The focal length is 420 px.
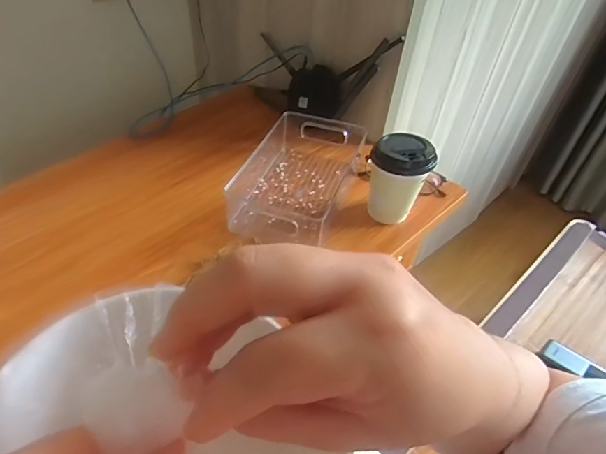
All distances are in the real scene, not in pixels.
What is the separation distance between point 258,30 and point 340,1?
0.728ft

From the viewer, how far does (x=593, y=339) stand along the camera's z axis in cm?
105.3

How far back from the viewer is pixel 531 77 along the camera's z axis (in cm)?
133.7

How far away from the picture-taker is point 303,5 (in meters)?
0.799

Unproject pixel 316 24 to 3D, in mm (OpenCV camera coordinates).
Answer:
(17, -365, 797)

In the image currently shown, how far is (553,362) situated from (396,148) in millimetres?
557

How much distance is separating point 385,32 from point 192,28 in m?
0.525

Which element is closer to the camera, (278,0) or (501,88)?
(278,0)

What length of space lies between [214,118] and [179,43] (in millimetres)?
273

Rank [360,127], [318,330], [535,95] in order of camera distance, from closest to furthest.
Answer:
1. [318,330]
2. [360,127]
3. [535,95]

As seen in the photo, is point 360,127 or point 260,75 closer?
point 360,127

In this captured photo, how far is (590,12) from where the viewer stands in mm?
1349

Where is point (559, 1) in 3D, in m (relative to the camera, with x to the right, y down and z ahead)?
(0.582, -0.521, 1.117)

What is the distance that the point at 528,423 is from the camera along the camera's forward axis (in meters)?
0.298

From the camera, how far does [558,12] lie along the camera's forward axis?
115.2cm

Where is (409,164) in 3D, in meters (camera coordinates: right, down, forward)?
(0.138, -0.083, 0.604)

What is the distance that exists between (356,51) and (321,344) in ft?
2.405

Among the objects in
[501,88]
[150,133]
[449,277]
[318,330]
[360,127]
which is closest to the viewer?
[318,330]

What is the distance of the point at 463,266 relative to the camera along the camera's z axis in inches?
75.06

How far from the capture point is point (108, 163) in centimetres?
77.4

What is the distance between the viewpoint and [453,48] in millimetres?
877

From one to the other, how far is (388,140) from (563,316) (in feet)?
2.369

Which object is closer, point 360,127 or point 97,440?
point 97,440
